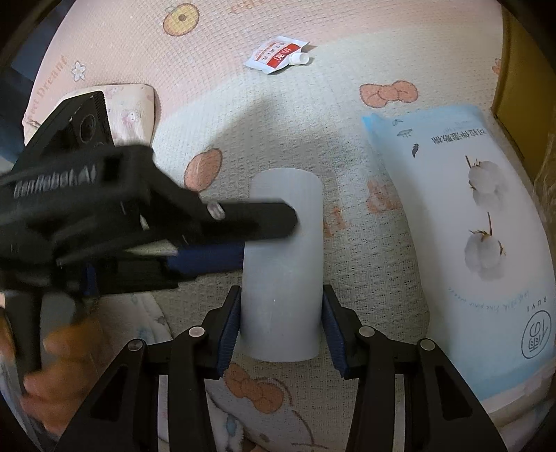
Which object has the greater depth, the spot at pixel (348, 144) or the spot at pixel (238, 119)?

The spot at pixel (238, 119).

Which object has the greater depth, the spot at pixel (317, 220) or the spot at pixel (208, 367)?

The spot at pixel (317, 220).

Which object has the greater depth, the spot at pixel (405, 259) or the spot at pixel (310, 81)?

The spot at pixel (310, 81).

How far away from the viewer does the spot at pixel (304, 255) sit, in centimeters?

10.2 cm.

dist the spot at pixel (348, 144) to the spot at pixel (317, 220), in centimeters?

8.1 cm.

